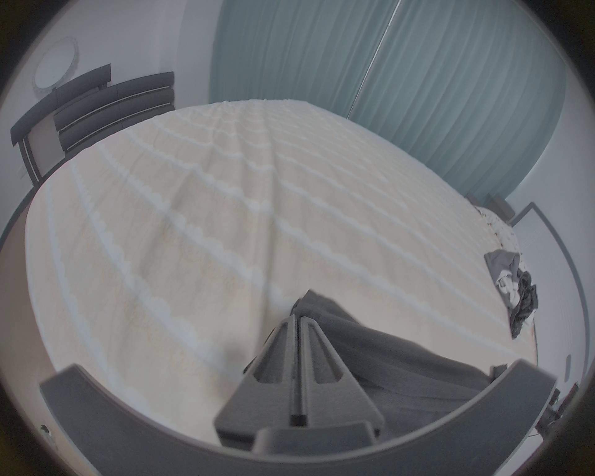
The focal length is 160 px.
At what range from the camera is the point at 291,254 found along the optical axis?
17.2 centimetres

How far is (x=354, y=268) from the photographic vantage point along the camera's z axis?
0.185m

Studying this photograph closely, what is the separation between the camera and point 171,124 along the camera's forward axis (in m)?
0.292

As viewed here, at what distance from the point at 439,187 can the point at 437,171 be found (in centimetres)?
71.1

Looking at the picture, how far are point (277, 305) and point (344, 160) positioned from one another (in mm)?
379

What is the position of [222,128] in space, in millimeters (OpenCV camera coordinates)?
(-178, -264, 323)

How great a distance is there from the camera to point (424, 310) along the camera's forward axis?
0.174m

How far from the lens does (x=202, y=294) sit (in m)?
0.123

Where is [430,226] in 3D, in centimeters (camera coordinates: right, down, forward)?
(32.1, -2.7, 31.6)

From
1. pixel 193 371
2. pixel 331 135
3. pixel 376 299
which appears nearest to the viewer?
pixel 193 371

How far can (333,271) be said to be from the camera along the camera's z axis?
0.175m

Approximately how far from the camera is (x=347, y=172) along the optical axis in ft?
1.096

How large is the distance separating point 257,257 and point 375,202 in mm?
251

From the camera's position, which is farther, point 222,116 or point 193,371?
point 222,116

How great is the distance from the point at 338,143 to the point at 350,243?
0.400 metres

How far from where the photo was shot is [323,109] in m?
0.894

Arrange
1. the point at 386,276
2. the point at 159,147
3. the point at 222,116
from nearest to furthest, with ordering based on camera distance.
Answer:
the point at 386,276, the point at 159,147, the point at 222,116

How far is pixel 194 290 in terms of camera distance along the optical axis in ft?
0.403

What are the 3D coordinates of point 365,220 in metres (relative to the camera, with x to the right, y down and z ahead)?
(0.112, -0.028, 0.247)

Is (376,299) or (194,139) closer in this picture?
(376,299)

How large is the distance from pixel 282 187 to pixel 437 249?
332 mm

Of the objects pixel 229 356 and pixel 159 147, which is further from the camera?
pixel 159 147

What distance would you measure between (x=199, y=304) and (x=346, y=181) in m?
0.315
